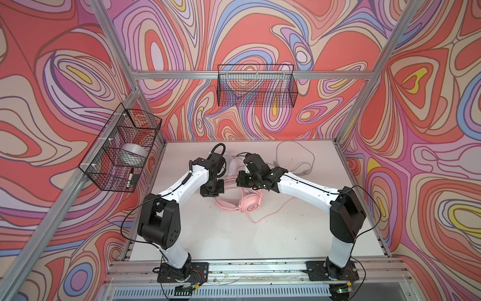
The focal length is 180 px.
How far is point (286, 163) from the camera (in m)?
1.119
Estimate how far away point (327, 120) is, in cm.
118.1
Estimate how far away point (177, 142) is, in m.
1.268
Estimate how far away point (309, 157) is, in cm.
116.6
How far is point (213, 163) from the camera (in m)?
0.648
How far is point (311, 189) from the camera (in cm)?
53.5
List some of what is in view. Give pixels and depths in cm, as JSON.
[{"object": "grey white headphone cable", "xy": [314, 160], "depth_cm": 114.1}]
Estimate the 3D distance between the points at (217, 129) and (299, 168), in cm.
57.4
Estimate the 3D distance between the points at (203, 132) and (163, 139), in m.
0.279
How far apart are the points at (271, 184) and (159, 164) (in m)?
0.785
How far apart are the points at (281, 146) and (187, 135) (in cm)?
64.1
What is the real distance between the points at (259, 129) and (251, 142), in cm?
10.7
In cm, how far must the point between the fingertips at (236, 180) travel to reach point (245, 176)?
10.7
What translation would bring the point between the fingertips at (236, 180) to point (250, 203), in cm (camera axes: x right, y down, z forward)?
6.3, 9.2, -7.1
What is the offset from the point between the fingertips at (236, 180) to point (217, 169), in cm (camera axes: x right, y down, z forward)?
-6.7, -5.9, -17.8
